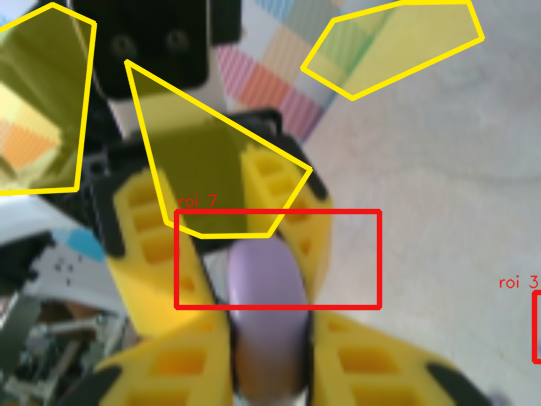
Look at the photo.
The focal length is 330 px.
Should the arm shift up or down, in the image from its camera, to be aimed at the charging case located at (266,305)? Up, in its own frame.
